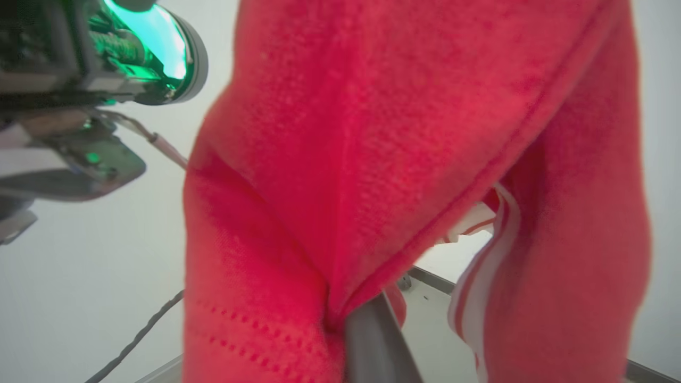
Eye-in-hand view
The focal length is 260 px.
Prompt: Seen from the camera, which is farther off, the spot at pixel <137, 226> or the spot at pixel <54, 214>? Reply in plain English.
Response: The spot at pixel <137, 226>, I'd say.

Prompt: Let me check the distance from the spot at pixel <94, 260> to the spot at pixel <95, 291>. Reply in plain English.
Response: approx 6.1 centimetres

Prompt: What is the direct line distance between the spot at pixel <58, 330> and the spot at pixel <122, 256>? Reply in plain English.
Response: approx 16.7 centimetres

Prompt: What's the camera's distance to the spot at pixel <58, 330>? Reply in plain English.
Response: 44.7 centimetres, roughly.

